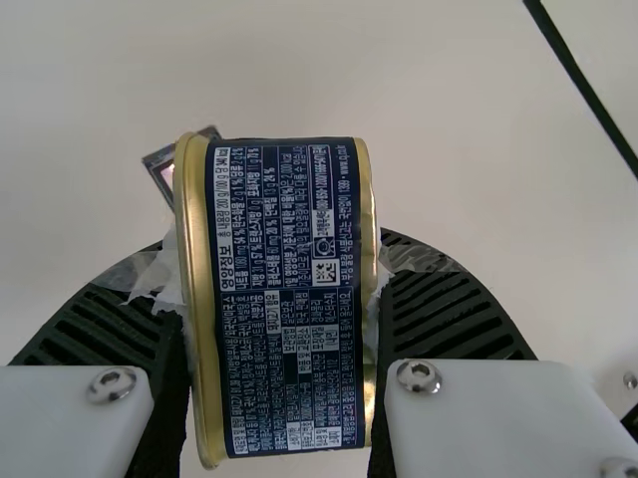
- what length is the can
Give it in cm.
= 8
